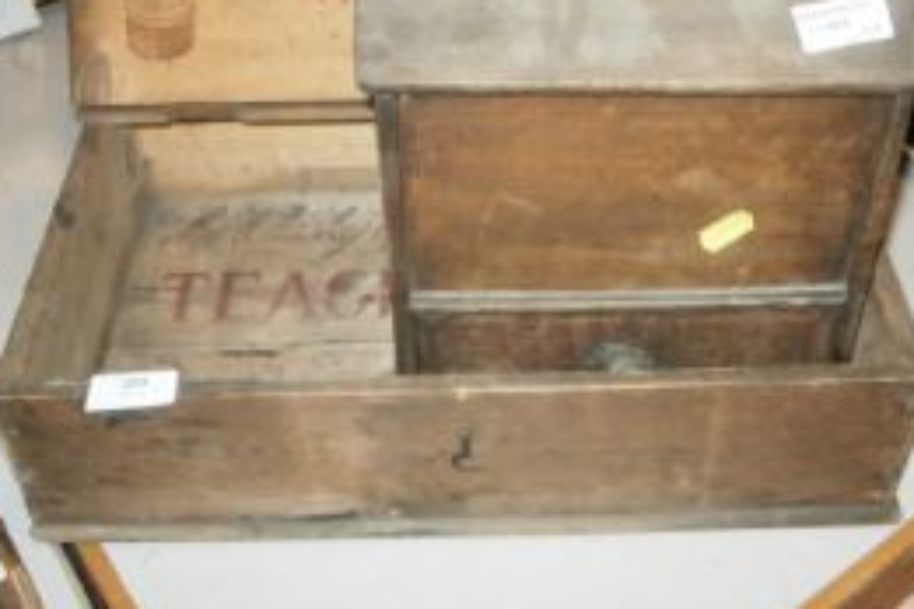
how big is the shallow wooden crate lengthwise
400 mm
